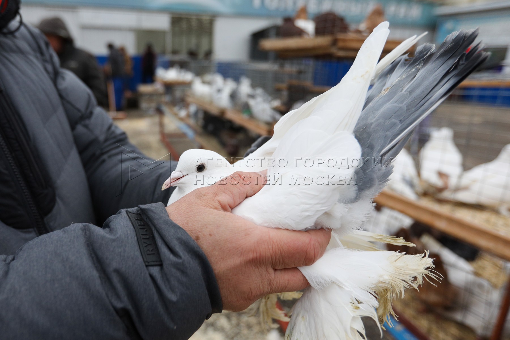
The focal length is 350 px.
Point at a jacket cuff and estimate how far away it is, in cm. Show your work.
Location: (183, 257)
Opposite edges: (148, 204), (221, 312)
Size in the image = √((221 - 148)² + (312 - 204)²) = 130 px
Actual size ≈ 11.5 cm
Depth = focal length · actual size / size in the image = 350 · 11.5 / 130 = 31.0 cm
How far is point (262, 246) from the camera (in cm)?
34.7
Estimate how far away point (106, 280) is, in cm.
28.8
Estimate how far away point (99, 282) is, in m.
0.283
